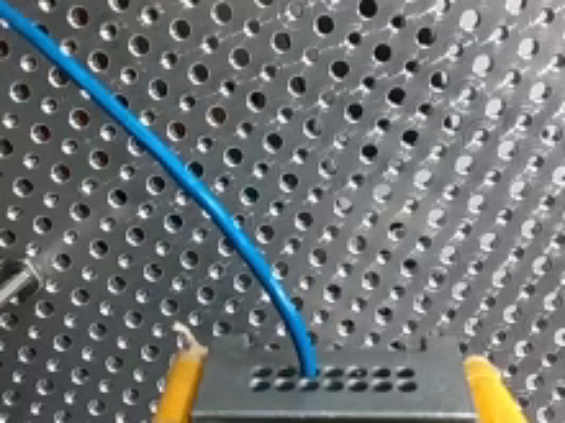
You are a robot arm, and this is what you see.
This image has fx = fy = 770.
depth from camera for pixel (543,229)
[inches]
I'd estimate 13.8 inches.
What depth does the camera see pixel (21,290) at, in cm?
38.0 centimetres from the camera.
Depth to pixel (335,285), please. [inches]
Depth: 14.6 inches.
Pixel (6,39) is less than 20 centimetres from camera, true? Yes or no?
no
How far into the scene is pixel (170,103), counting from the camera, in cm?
Depth: 35.2 centimetres.
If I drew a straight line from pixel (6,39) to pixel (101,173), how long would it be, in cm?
About 6.9 centimetres, straight-line.
